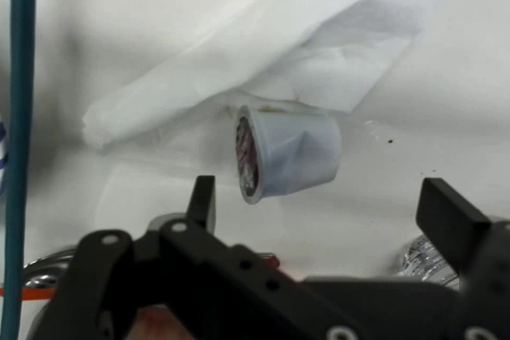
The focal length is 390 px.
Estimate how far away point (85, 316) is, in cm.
8.1
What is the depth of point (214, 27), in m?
0.187
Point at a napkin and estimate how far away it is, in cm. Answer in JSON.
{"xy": [234, 64], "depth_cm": 16.3}
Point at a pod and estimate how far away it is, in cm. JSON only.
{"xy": [296, 152], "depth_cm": 18.2}
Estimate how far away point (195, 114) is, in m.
0.212
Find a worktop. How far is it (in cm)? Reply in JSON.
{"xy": [499, 60], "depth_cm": 20.9}
